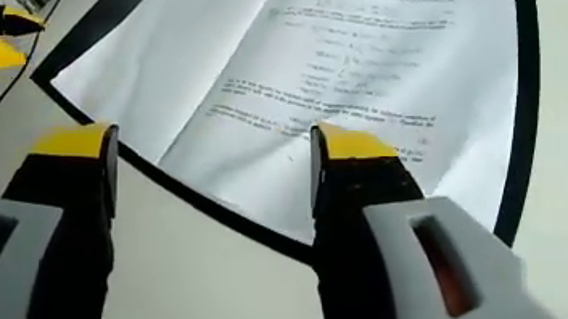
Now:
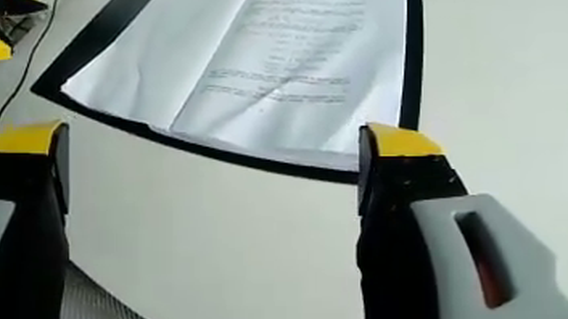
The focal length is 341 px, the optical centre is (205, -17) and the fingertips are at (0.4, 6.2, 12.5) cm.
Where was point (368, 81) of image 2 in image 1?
[462, 128]
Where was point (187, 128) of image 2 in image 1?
[182, 168]
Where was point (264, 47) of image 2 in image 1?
[305, 49]
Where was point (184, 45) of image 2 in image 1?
[198, 36]
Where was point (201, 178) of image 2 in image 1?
[205, 244]
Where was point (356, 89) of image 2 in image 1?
[444, 139]
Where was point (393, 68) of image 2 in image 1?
[499, 106]
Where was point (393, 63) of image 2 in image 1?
[499, 97]
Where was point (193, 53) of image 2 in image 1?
[207, 50]
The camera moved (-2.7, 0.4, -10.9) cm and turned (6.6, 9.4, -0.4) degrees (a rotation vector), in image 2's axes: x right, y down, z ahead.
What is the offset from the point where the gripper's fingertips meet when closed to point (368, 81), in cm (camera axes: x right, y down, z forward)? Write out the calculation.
Match in image 1: (462, 128)
Lens distortion: too large to triangulate
Depth ≈ 22.8 cm
Right of the camera ≈ 12.2 cm
Down from the camera ≈ 7.4 cm
From the fingertips = (right, down, depth) − fingertips = (12.2, 7.4, 22.8) − (0.4, 6.2, 12.5) = (11.8, 1.2, 10.3) cm
Between the fingers? no
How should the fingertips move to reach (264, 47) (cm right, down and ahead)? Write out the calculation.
Match in image 1: (305, 49)
Lens distortion: small
Corrected for the turn = (305, 49) rotated by (-6.6, -9.4, 0.4) degrees = (248, 88)
Disparity in y = 88 − 47 = 41 px
Pixels from centre = 88 − (-17) = 105 px
Depth = (focal length × move down − pixels from centre × move ahead) / disparity = (341 × 0.4 − 105 × (-10.9)) / 41 = (136.4 − (-1144.5)) / 41 = 1280.9 / 41 = 31.2 cm
Right of the camera ≈ 5.5 cm
Down from the camera ≈ 6.0 cm
From the fingertips = (right, down, depth) − fingertips = (5.5, 6.0, 31.2) − (0.4, 6.2, 12.5) = (5.1, -0.2, 18.7) cm
Between the fingers? no
